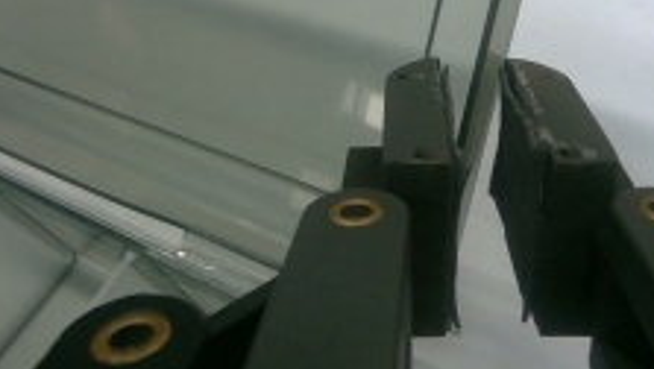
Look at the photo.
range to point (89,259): 174 mm.
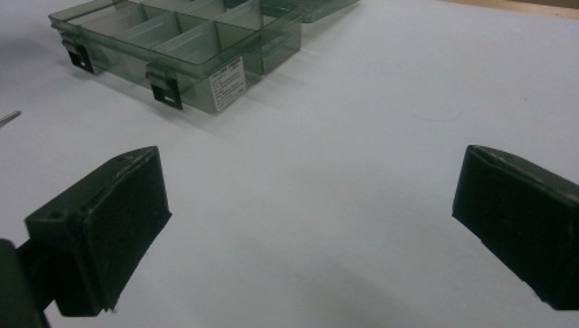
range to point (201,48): 244 mm.
